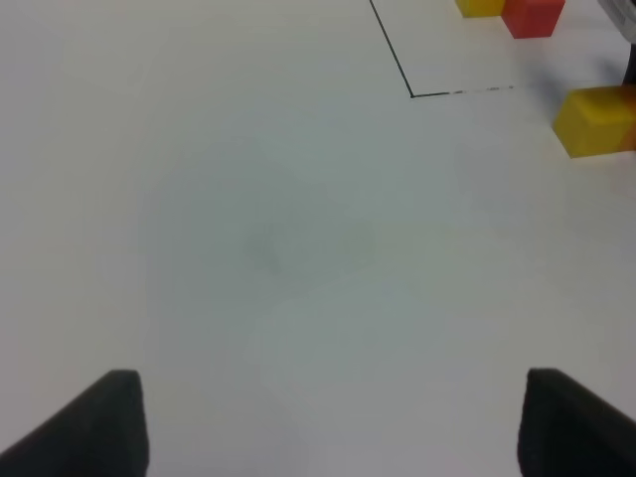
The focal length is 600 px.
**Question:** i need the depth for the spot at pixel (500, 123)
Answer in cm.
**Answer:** 52.7 centimeters

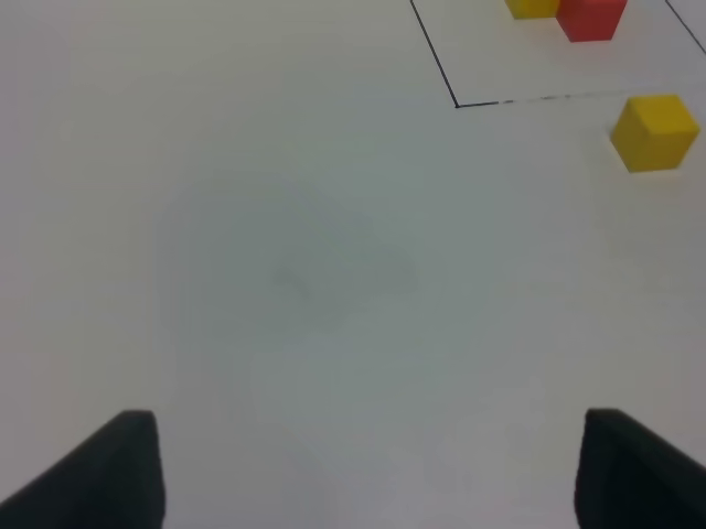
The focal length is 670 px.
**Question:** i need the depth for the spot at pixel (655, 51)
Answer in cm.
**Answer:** 59.8 centimeters

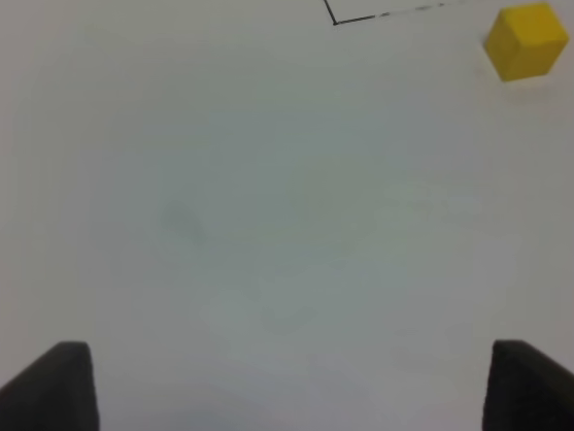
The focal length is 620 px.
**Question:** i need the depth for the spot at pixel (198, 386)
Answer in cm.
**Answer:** 36.9 centimeters

